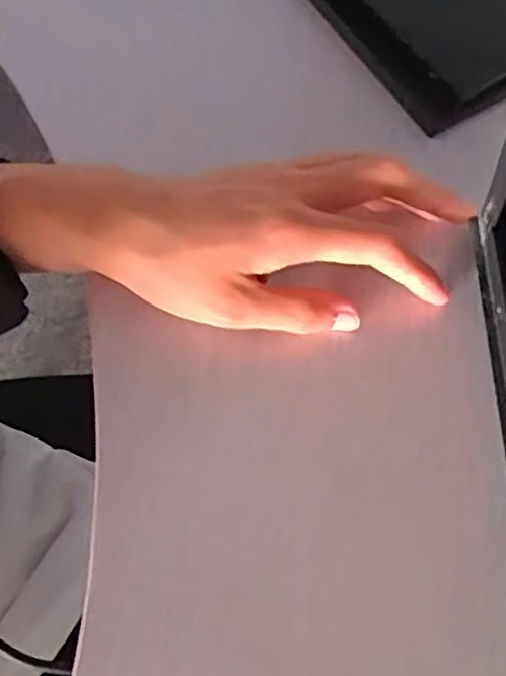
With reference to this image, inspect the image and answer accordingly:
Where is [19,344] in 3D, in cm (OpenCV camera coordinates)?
(-36.7, 1.0, 116.1)

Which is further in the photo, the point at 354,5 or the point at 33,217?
the point at 354,5

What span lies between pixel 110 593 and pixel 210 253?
5.80 inches

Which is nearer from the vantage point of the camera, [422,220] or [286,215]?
[286,215]

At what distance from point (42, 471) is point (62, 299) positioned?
698 millimetres

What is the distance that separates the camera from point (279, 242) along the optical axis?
1.004 ft

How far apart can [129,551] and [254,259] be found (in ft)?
0.44

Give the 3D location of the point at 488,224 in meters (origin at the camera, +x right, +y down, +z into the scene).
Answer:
(0.106, -0.051, 0.329)

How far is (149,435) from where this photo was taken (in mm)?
338

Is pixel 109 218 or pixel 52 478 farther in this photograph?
pixel 52 478

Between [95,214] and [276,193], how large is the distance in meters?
0.08

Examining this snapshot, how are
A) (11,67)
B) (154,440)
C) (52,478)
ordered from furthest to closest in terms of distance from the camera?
(11,67) → (52,478) → (154,440)

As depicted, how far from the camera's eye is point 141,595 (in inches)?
12.11

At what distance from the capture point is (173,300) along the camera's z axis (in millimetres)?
323

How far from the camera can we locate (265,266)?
12.22 inches

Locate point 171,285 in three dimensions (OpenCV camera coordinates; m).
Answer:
(-0.035, -0.023, 0.320)

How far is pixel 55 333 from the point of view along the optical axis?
1167mm

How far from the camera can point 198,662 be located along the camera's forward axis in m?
0.30

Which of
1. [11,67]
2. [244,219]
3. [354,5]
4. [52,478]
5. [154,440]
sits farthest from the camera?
[11,67]

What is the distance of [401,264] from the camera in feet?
1.04

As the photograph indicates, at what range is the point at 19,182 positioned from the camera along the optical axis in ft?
1.12

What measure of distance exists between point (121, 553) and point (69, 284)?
93.5 cm

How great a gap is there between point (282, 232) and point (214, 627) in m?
0.17
